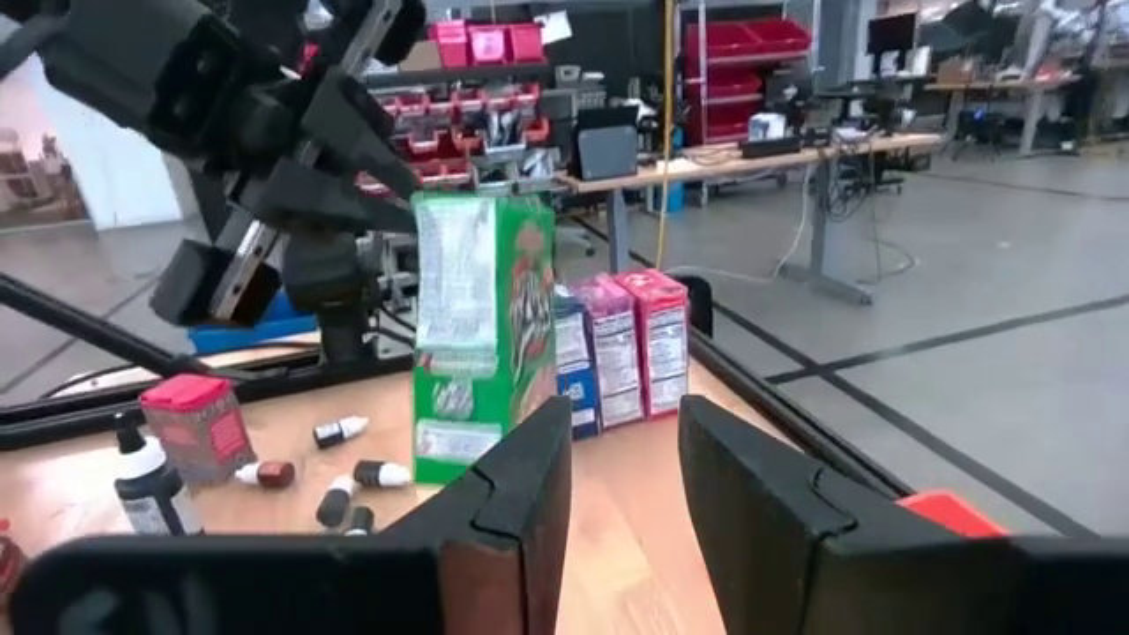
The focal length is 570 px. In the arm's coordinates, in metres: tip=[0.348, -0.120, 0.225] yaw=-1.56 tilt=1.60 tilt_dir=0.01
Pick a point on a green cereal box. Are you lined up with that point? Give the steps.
Green cereal box: at (484, 373)
Where the gripper would land if lowered vertically: below the image
Offset right in the image ≈ -0.045 m
Offset up in the image ≈ 0.101 m
Image right, in the arm's axes = (cos(yaw), sin(yaw)) = (cos(-1.56), sin(-1.56)) = (0.011, -1.000)
Image up, in the arm's axes = (-sin(yaw), cos(yaw)) = (1.000, 0.011)
Move = offset right × image right + offset up × image up = -0.045 × (0.011, -1.000) + 0.101 × (1.000, 0.011) = (0.101, 0.046) m
Target = tip + move = (0.348, -0.120) + (0.101, 0.046) = (0.449, -0.074) m
Length of the move = √(0.101² + 0.046²) = 0.111 m
Lined up (within 0.02 m)? 0.111 ≥ 0.02, so no
